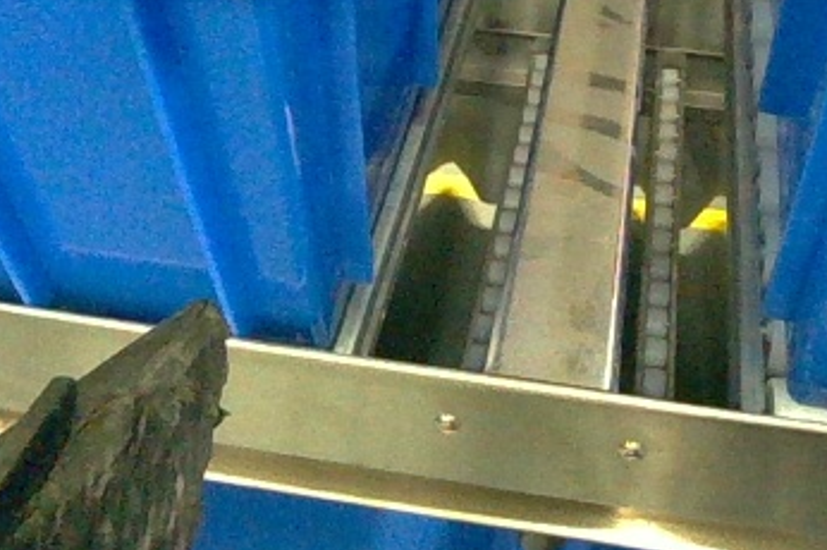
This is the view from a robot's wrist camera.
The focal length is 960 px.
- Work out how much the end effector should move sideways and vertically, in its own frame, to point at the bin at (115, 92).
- left: 10.5 cm and down: 3.3 cm
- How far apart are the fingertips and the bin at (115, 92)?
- approx. 16.4 cm
